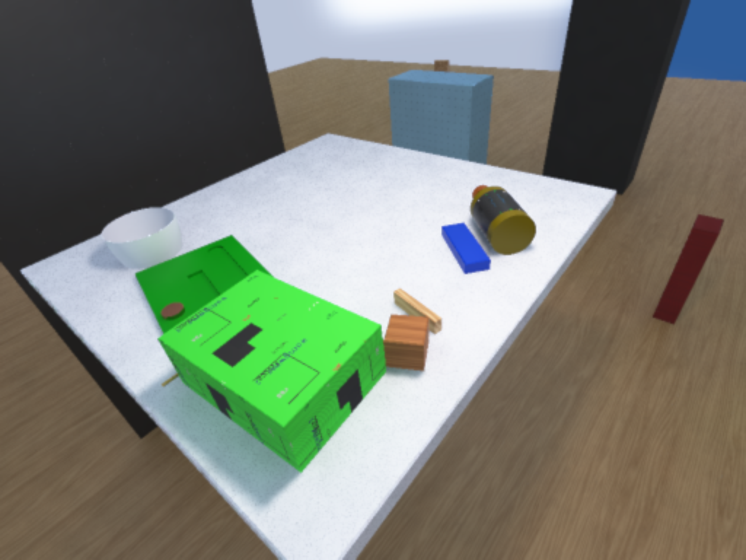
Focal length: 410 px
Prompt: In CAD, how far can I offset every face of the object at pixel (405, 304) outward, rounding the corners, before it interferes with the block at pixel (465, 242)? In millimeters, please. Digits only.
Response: 94

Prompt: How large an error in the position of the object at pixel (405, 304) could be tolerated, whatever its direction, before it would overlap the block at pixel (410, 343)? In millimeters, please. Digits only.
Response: 15

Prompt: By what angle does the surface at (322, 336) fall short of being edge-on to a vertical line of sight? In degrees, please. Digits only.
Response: 90

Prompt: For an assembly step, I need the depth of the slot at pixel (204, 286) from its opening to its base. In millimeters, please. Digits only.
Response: 5

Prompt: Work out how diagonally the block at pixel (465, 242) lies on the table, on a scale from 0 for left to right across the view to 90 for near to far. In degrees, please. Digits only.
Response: 80

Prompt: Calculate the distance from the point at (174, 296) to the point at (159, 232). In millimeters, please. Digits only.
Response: 120

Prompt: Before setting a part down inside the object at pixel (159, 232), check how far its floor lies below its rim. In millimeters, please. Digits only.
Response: 50

